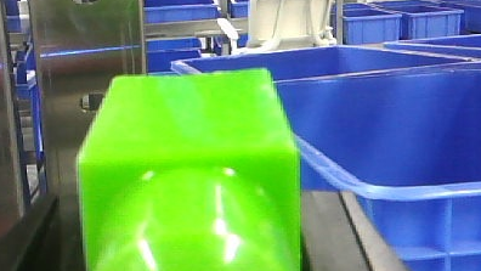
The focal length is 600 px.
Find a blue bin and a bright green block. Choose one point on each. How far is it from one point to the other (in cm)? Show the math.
Blue bin: pixel (445, 163), depth: about 68.8 cm
Bright green block: pixel (191, 150), depth: about 8.6 cm
Gap across the image: about 31.1 cm
Depth gap = 68.8 - 8.6 = 60.2 cm
Straight-line distance = sqrt(gap across the image^2 + depth gap^2) = sqrt(31.1^2 + 60.2^2) = 67.8 cm
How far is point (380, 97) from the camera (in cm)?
67.2
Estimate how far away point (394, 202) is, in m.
0.26
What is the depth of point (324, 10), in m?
2.38
